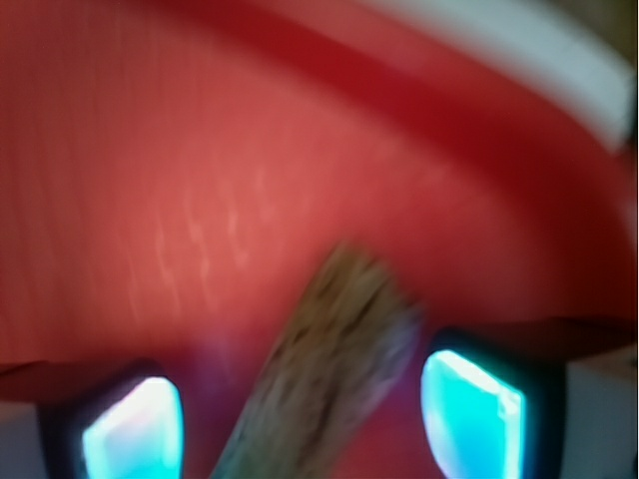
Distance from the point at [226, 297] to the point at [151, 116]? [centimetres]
About 5 cm.
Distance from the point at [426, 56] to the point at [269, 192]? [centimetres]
About 5 cm.
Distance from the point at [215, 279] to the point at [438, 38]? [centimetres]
About 8 cm.
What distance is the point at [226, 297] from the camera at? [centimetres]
About 8 cm.
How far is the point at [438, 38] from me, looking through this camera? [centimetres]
About 8 cm.
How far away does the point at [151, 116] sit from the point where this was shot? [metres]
About 0.08 m.
